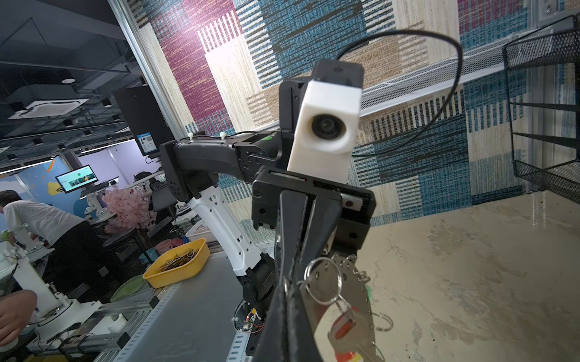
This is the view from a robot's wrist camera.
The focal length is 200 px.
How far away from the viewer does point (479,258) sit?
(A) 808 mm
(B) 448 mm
(B) 448 mm
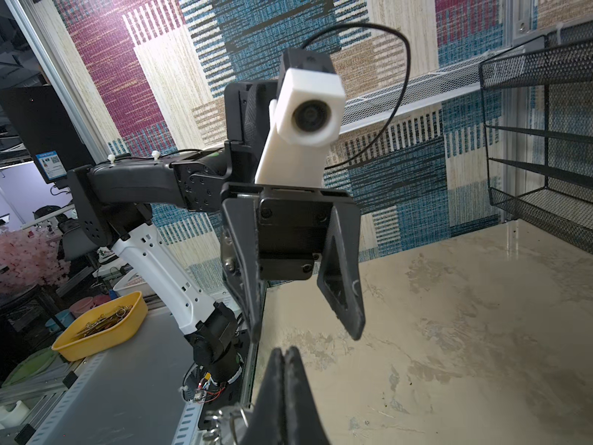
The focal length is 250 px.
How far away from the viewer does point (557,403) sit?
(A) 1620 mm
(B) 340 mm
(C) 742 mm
(B) 340 mm
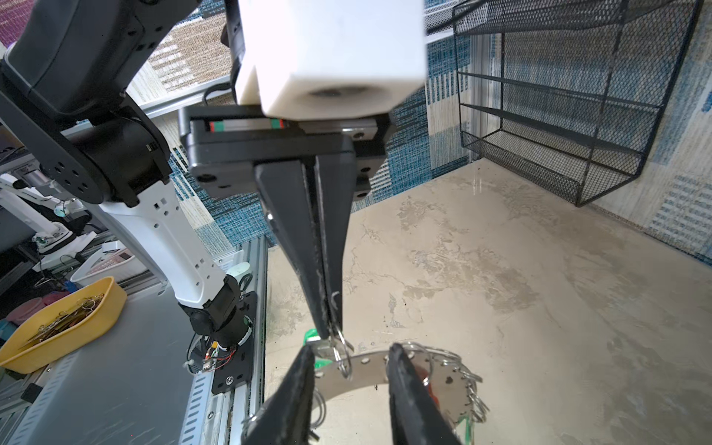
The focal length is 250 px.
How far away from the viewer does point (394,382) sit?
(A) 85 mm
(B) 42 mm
(A) 85 mm
